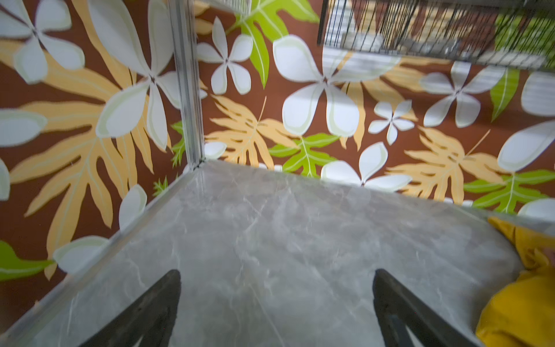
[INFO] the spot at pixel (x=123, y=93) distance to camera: 326 mm
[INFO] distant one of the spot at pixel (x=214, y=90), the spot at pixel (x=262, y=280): the spot at pixel (x=214, y=90)
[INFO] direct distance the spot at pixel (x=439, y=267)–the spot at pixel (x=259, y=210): 320 mm
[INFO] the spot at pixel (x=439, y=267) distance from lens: 320 mm
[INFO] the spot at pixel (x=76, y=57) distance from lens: 252 mm
